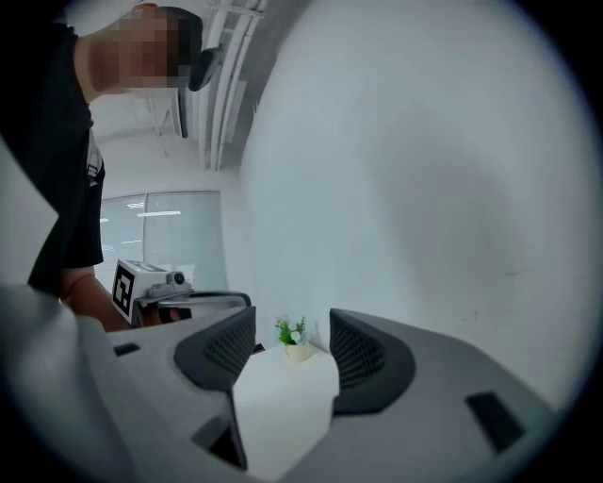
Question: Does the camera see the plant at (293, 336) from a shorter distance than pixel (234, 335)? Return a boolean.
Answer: False

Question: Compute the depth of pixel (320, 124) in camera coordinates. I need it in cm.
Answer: 44.6 cm

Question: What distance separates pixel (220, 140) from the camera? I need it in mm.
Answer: 1358 mm

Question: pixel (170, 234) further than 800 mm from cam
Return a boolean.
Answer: True

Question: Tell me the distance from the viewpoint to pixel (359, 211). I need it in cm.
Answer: 38.6 cm

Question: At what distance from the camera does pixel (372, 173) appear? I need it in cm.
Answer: 32.8 cm

